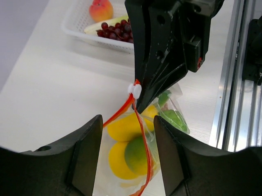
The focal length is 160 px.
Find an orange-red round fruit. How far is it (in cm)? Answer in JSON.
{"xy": [100, 9], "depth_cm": 50.1}
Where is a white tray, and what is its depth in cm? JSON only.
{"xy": [78, 24], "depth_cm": 51.5}
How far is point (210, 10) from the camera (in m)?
0.111
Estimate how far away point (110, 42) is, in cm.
41.9
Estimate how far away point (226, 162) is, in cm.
4.4
